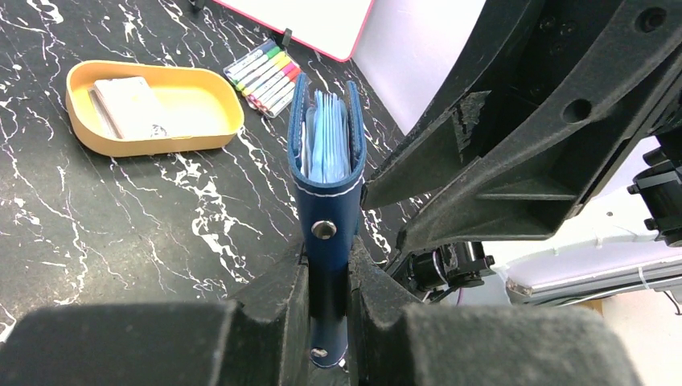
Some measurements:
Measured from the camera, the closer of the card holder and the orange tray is the card holder.
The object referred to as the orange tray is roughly 19 cm long.
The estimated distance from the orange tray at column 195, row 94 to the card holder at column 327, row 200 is 45 cm.
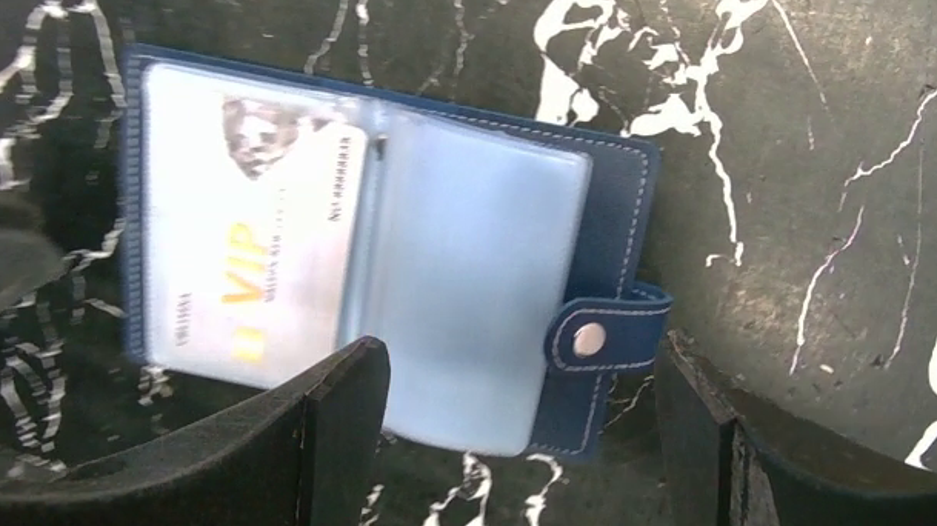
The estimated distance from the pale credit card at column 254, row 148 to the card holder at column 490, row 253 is 8 cm.
